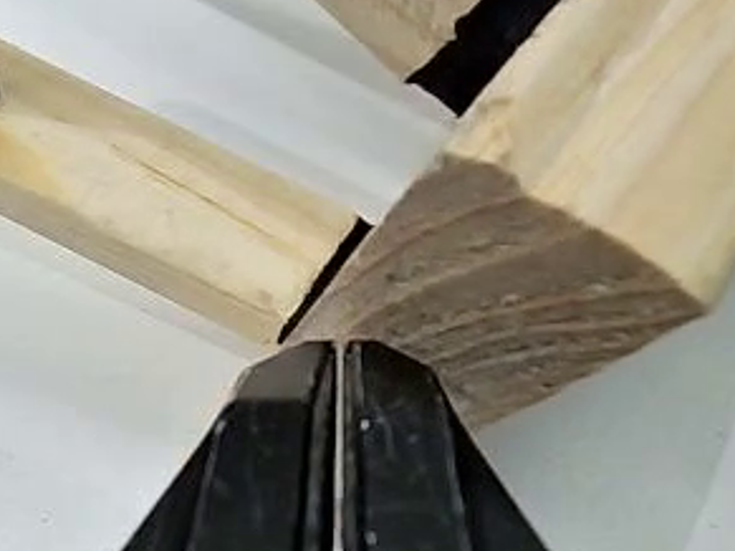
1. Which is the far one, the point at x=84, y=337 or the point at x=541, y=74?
The point at x=84, y=337
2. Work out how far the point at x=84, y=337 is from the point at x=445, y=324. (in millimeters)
Approx. 144 mm
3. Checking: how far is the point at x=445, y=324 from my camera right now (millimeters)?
Approx. 90 mm
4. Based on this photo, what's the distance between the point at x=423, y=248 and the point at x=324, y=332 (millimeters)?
Approx. 30 mm
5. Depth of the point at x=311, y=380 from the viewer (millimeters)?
Approx. 82 mm
